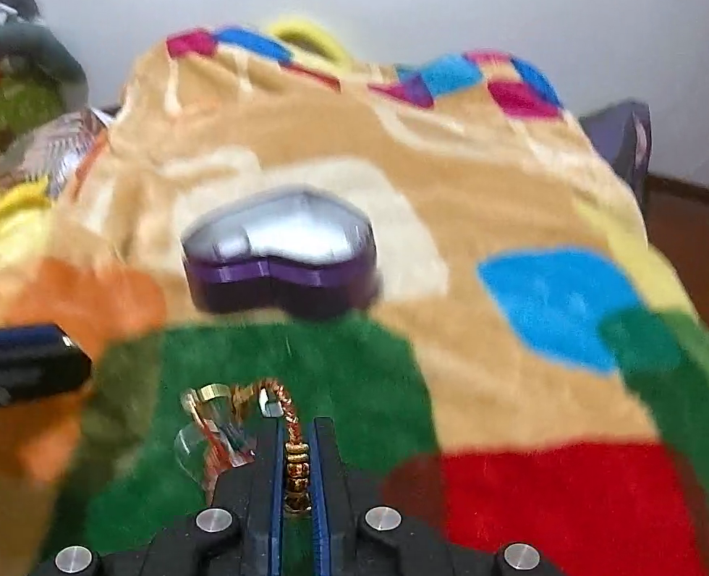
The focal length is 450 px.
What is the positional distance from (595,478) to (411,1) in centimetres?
146.2

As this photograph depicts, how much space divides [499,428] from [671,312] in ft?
0.53

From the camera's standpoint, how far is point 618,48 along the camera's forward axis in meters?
1.18

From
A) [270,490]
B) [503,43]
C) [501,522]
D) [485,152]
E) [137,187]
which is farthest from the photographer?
[503,43]

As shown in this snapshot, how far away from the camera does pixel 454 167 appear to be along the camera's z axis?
0.34m

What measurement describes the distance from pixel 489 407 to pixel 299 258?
0.11 metres

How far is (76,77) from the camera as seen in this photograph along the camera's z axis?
141.8 centimetres

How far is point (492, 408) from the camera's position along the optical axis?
0.17 m

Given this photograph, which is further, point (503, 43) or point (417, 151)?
point (503, 43)

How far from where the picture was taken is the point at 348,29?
4.281ft

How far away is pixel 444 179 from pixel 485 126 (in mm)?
360

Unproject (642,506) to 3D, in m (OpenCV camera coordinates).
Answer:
(0.115, 0.078, 0.130)

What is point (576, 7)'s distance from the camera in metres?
1.12

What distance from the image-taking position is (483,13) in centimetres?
120.8

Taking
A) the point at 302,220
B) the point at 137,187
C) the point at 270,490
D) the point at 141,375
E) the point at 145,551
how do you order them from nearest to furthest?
the point at 145,551 → the point at 270,490 → the point at 141,375 → the point at 302,220 → the point at 137,187

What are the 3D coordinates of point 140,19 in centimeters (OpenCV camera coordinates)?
(-72.9, -100.9, 128.5)

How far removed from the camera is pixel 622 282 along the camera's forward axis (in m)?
0.24

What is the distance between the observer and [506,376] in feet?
0.59

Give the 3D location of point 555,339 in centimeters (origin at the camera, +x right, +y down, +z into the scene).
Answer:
(9.9, 2.3, 20.3)

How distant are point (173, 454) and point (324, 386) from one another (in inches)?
2.70

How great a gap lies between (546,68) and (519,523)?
1.55 meters

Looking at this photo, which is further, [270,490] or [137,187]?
[137,187]

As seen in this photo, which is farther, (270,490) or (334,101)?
(334,101)
